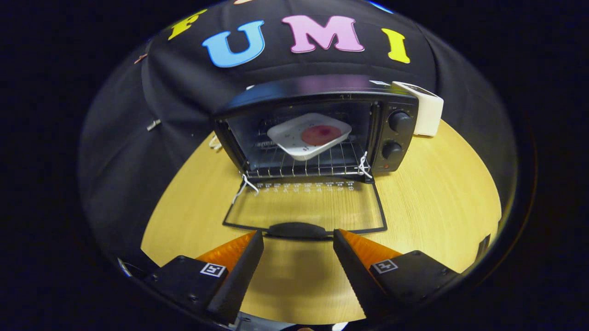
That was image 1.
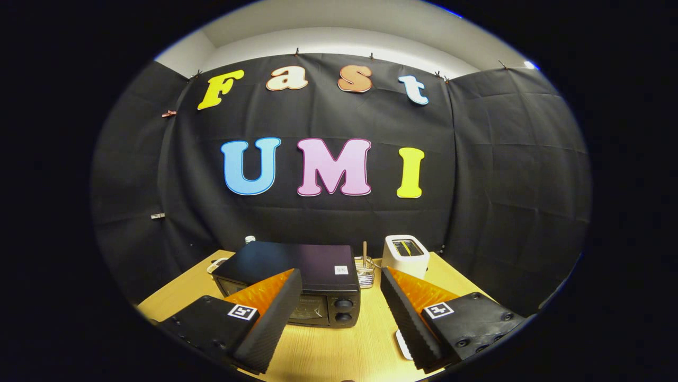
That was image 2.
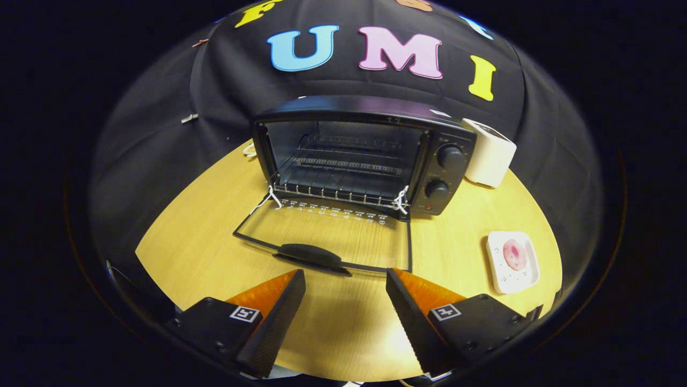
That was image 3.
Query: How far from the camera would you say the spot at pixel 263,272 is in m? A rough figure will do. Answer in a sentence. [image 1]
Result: The distance from the camera to the spot at pixel 263,272 is 0.18 m.
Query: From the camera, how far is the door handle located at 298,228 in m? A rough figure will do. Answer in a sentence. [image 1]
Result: From the look of it, the door handle located at 298,228 is 0.23 m from the camera.
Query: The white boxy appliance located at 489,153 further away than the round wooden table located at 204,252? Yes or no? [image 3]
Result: yes
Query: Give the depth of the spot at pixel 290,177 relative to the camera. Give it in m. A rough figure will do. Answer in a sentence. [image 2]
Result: The distance from the camera to the spot at pixel 290,177 is 0.79 m.
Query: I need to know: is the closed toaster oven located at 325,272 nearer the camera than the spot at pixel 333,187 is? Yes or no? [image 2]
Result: yes
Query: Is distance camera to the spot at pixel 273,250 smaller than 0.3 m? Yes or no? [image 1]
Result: yes
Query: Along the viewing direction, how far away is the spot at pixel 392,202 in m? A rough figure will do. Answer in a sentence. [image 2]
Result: The spot at pixel 392,202 is at a depth of 0.88 m.
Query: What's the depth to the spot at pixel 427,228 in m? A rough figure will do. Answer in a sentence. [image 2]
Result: The estimated depth of the spot at pixel 427,228 from the camera is 0.93 m.
